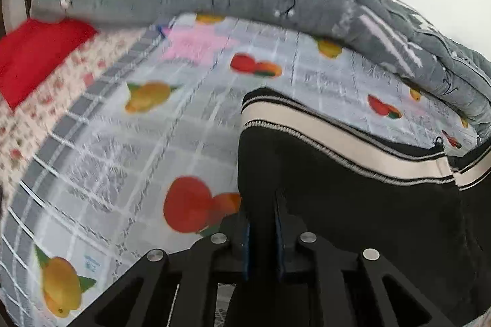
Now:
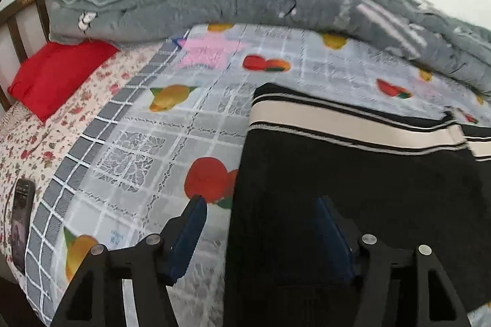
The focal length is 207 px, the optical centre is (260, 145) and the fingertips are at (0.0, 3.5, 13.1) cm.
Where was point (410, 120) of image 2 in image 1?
[400, 148]
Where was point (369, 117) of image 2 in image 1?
[359, 138]
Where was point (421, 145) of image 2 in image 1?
[408, 176]
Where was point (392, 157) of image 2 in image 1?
[380, 185]
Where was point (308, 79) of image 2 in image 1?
[299, 88]
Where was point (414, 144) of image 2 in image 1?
[403, 173]
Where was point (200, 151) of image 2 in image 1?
[180, 168]
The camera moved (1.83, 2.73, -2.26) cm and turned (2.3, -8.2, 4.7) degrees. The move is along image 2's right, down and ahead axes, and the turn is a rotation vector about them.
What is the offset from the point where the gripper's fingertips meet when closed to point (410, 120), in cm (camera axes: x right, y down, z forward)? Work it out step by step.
Match in image 1: (400, 148)
Lens distortion: significant, but it mostly cancels in the depth
Without the rotation = (400, 148) rotated by (-2.3, 8.2, -4.7) degrees = (448, 143)
Parallax in x = 448 - 410 = 38 px
Pixels from centre = 448 - 260 = 188 px
Depth = (focal length * move right - pixels from centre * move ahead) / parallax = (207 * 1.83 - 188 * (-2.26)) / 38 = (378.81 - (-424.88)) / 38 = 803.69 / 38 = 21.1 cm
Right of the camera ~ 19.1 cm
Down from the camera ~ -3.2 cm
Offset = (right, down, depth) - fingertips = (19.1, -3.2, 21.1) - (0.0, 3.5, 13.1) = (19.1, -6.7, 8.0) cm
Between the fingers? no
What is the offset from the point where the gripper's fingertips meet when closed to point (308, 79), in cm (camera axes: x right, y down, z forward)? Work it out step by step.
Match in image 1: (299, 88)
Lens distortion: small
Without the rotation = (299, 88) rotated by (-2.3, 8.2, -4.7) degrees = (325, 91)
Parallax in x = 325 - 308 = 17 px
Pixels from centre = 325 - 260 = 65 px
Depth = (focal length * move right - pixels from centre * move ahead) / parallax = (207 * 1.83 - 65 * (-2.26)) / 17 = (378.81 - (-146.9)) / 17 = 525.71 / 17 = 30.9 cm
Right of the camera ~ 7.6 cm
Down from the camera ~ -10.6 cm
Offset = (right, down, depth) - fingertips = (7.6, -10.6, 30.9) - (0.0, 3.5, 13.1) = (7.6, -14.1, 17.8) cm
Between the fingers? no
